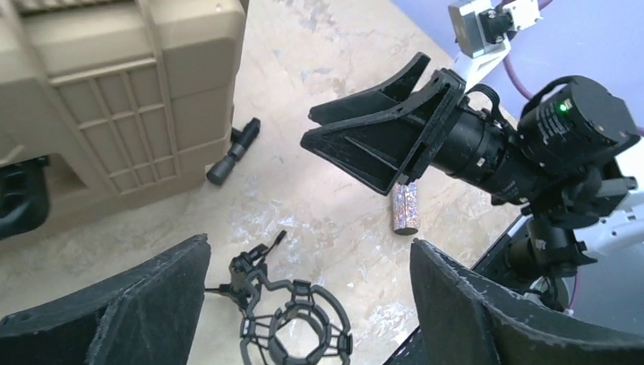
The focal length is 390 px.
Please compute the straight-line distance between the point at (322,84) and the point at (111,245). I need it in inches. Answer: ~17.4 in
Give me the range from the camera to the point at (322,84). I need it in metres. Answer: ~0.726 m
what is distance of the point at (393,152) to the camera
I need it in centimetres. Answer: ~30.6 cm
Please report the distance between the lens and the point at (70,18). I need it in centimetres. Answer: ~19.0 cm
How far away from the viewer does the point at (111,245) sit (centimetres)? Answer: ~52.0 cm
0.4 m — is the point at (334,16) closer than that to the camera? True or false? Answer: False
